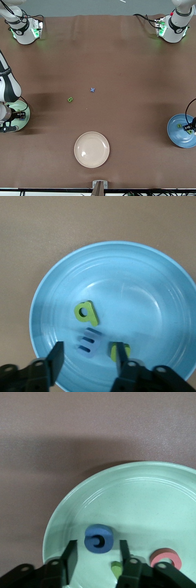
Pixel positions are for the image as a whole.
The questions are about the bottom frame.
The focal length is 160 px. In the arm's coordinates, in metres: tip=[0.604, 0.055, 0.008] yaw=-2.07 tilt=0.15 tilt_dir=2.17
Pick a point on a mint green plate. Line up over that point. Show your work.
Mint green plate: pixel (172, 498)
Going straight down, the gripper lands at: (97, 548)
Error right in the image ≈ 0.074 m
Error up in the image ≈ 0.053 m
Image right, in the arm's axes = (cos(yaw), sin(yaw)) = (cos(-2.07), sin(-2.07)) = (-0.479, -0.878)
Image up, in the arm's axes = (-sin(yaw), cos(yaw)) = (0.878, -0.479)
Move = error right · image right + error up · image up = 0.074 · (-0.479, -0.878) + 0.053 · (0.878, -0.479) = (0.011, -0.090) m
Goal = tip + move = (0.604, 0.055) + (0.011, -0.090) = (0.615, -0.035) m
Distance to move = √(0.011² + (-0.090)²) = 0.091 m
Already lined up (within 0.02 m)? 0.091 ≥ 0.02, so no
